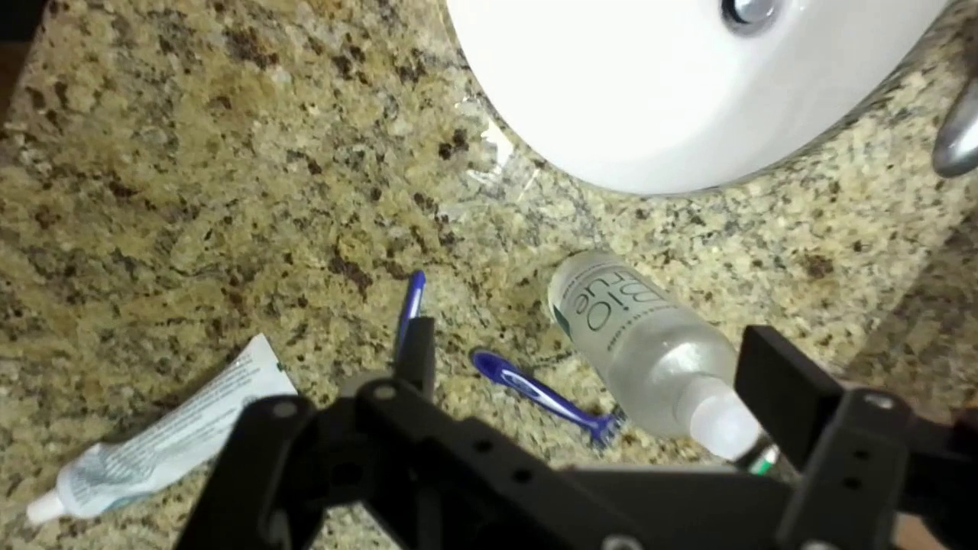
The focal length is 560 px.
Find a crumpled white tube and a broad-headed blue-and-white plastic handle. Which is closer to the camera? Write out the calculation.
Crumpled white tube: pixel (176, 435), depth ≈ 33.3 cm
Broad-headed blue-and-white plastic handle: pixel (534, 391), depth ≈ 38.2 cm
Depths: 33.3 < 38.2
Answer: crumpled white tube
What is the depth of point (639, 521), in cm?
8.4
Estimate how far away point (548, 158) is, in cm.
34.5
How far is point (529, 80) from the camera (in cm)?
33.2
